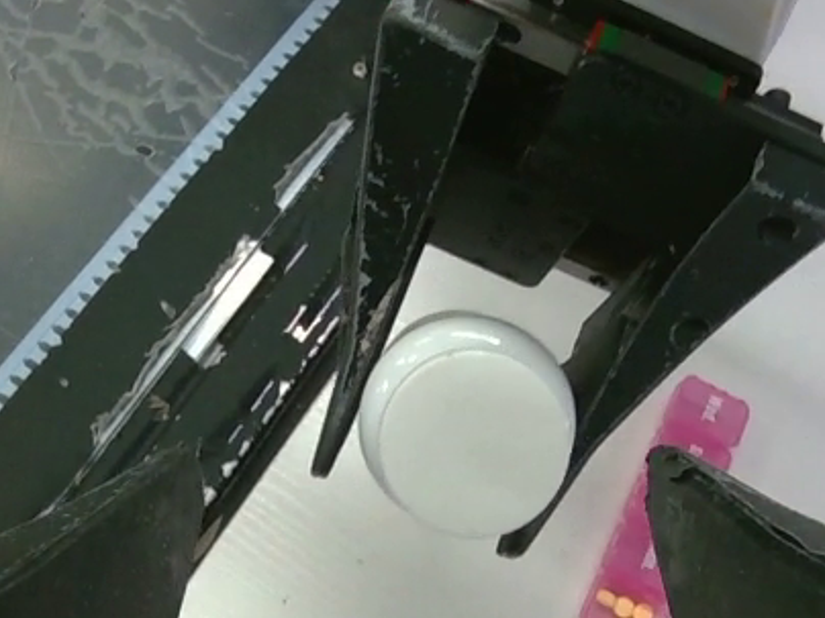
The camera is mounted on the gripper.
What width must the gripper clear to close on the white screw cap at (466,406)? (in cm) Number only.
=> 4.5
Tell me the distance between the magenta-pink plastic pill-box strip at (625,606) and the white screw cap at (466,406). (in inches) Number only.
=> 10.7
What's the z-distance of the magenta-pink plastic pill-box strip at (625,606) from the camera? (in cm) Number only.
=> 39.3
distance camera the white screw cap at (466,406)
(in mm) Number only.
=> 160
